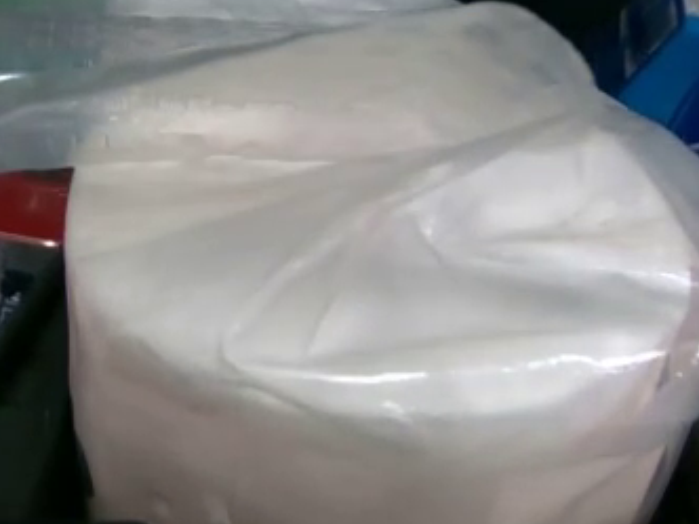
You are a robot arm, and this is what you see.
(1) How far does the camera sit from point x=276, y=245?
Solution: Roughly 3.2in from the viewpoint.
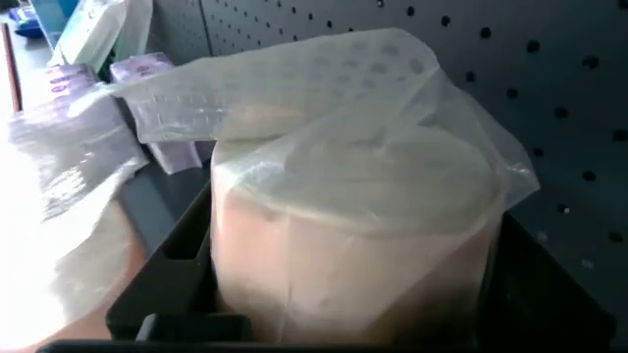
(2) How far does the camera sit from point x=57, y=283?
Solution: Roughly 5.6in from the viewpoint.
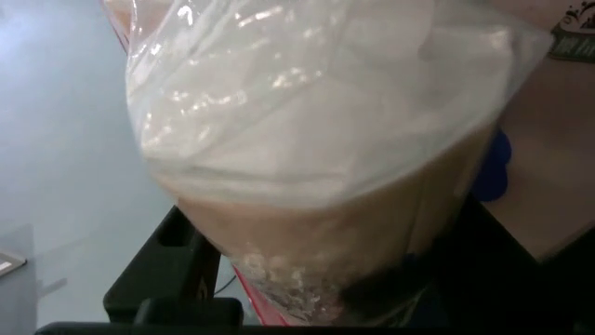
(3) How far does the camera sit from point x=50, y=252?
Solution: Roughly 42.4in from the viewpoint.
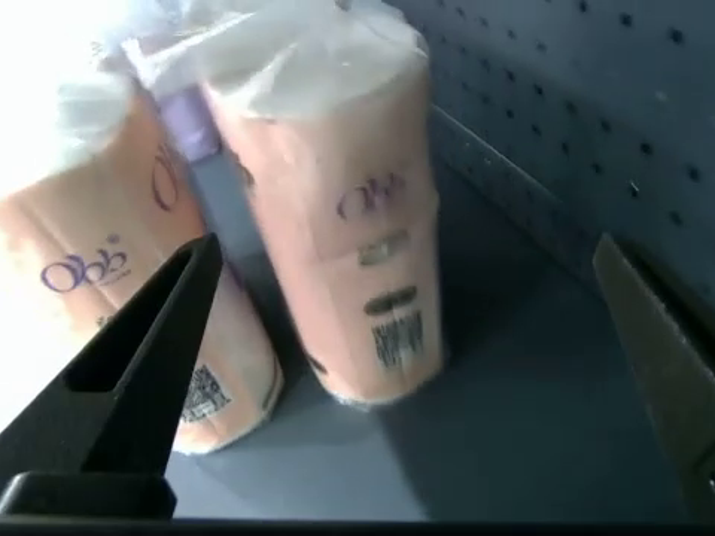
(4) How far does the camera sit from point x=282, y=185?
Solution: Roughly 6.7in from the viewpoint.
